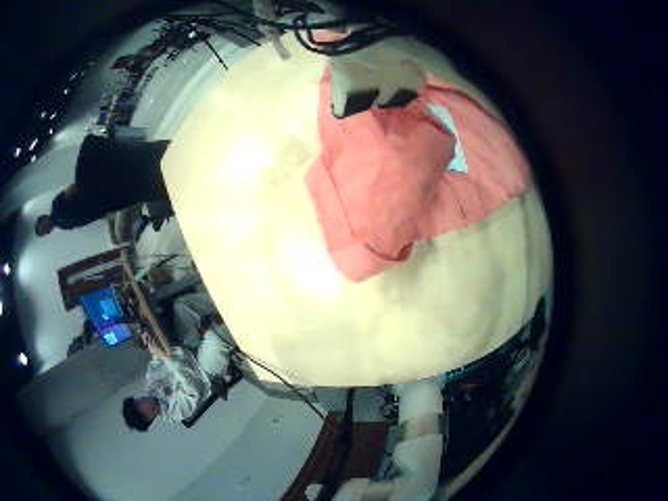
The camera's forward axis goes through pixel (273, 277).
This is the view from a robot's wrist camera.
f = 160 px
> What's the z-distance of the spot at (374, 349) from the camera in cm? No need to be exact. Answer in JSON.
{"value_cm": 22}
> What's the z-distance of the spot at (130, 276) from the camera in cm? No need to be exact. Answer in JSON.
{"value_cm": 78}
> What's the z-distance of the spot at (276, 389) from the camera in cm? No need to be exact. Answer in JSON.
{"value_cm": 174}
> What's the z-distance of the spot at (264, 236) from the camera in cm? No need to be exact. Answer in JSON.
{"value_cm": 26}
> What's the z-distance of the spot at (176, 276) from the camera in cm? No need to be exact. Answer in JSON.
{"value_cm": 208}
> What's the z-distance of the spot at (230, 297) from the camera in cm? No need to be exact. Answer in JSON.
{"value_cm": 37}
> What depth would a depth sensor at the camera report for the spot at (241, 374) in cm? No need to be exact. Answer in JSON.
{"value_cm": 118}
